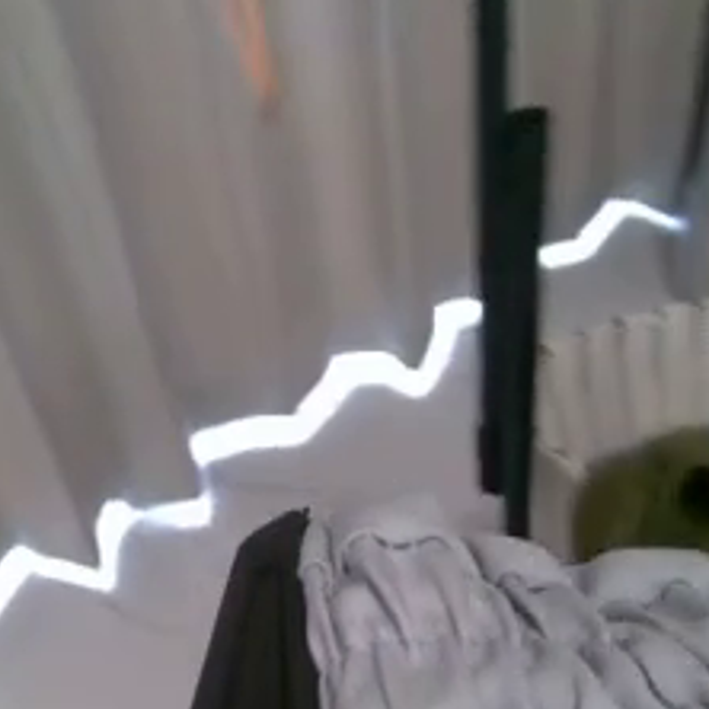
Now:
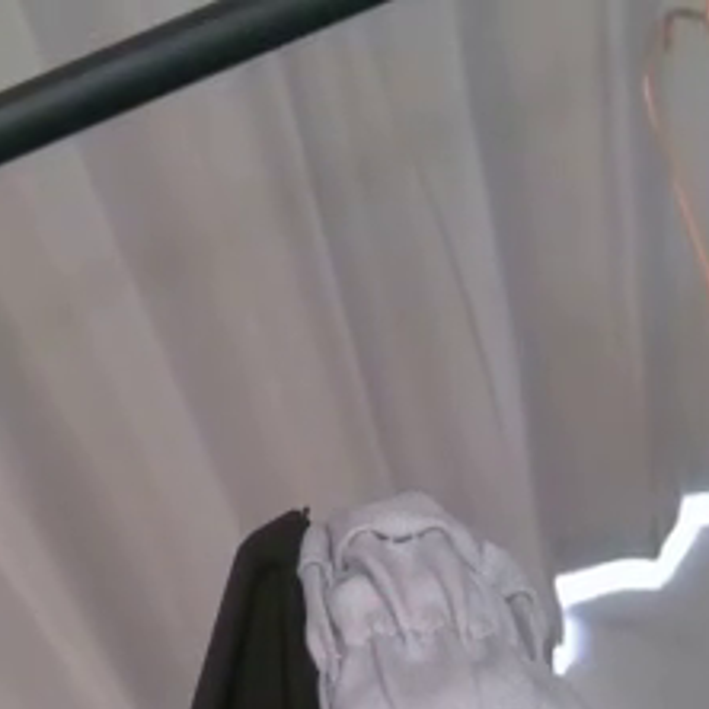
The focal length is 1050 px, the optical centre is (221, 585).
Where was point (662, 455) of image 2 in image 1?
[298, 308]
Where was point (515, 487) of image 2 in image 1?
[153, 344]
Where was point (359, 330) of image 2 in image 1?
out of view
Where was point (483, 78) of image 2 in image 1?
out of view
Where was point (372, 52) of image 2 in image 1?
out of view
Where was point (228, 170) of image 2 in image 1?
out of view
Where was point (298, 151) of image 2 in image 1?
out of view
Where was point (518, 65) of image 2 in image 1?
out of view
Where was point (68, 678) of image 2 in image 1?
out of view
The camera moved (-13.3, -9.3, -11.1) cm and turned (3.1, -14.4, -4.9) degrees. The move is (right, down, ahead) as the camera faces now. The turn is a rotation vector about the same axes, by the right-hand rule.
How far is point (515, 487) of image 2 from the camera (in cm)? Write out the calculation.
In image 1: (153, 344)
Lens distortion: small
With the camera's turn undone = (153, 344) rotated by (-3.1, 14.4, 4.9) degrees = (437, 406)
Parallax in y = 406 - 487 = -81 px
Pixels from centre = 406 - 585 = -179 px
Depth = (focal length · move down - pixels from centre · move ahead) / parallax = (1050 · (-9.3) - (-179) · (-11.1)) / (-81) = (-9765 - 1986.9) / (-81) = -11751.9 / (-81) = 145.1 cm
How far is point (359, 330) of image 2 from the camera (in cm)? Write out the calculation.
In image 1: out of view, so can't triangulate
Estimated depth ≈ 125.0 cm
